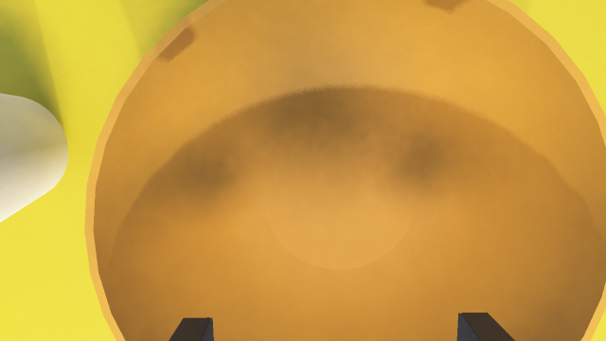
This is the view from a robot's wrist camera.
Say the depth of point (20,127). I need it in cm. Tell me briefly.
Close to 18.4 centimetres.

Looking at this photo, what's the depth of the bowl at (351,176)? I need it in cm. Tell me briefly.
Roughly 21.9 centimetres from the viewpoint.

How far off is point (275,200) from whoever took this picture? I need it in cm. Tell me briefly.
Looks like 22.1 centimetres.

What distance is point (577,274) from the camera at? I need it in cm. Tell me briefly.
Close to 17.0 centimetres.

